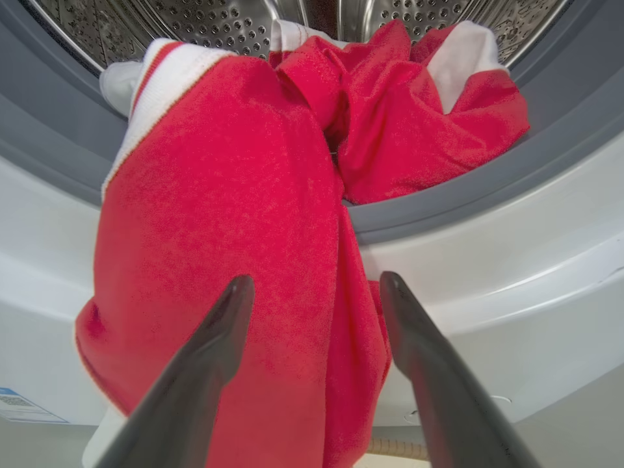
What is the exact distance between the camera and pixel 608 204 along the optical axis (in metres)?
0.147

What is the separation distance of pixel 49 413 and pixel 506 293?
1.365 ft

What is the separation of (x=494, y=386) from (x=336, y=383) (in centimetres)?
19.1

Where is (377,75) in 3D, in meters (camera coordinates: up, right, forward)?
(0.073, 0.031, 0.147)

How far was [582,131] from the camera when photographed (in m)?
0.120

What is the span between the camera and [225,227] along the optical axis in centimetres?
12.6

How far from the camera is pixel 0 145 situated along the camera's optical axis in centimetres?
12.9

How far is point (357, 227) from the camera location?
0.513ft

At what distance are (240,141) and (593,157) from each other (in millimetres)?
152

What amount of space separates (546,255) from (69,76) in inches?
10.88

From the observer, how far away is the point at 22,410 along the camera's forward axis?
0.295 m

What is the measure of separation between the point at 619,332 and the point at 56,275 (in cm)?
36.5

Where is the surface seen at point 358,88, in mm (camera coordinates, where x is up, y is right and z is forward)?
(66, 21, 145)

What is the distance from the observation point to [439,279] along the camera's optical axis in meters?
0.186

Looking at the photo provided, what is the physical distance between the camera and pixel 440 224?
0.521 ft

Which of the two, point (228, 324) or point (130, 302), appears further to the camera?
point (130, 302)

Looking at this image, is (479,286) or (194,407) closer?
(194,407)

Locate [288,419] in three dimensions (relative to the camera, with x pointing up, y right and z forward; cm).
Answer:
(-9.2, -1.1, 15.2)

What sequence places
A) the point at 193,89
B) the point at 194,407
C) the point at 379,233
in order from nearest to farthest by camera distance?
the point at 194,407
the point at 193,89
the point at 379,233

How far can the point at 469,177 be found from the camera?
13.7cm

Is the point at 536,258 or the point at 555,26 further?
the point at 536,258

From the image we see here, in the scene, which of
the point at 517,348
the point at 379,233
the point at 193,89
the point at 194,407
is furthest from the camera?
the point at 517,348

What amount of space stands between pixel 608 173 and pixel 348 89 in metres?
0.127
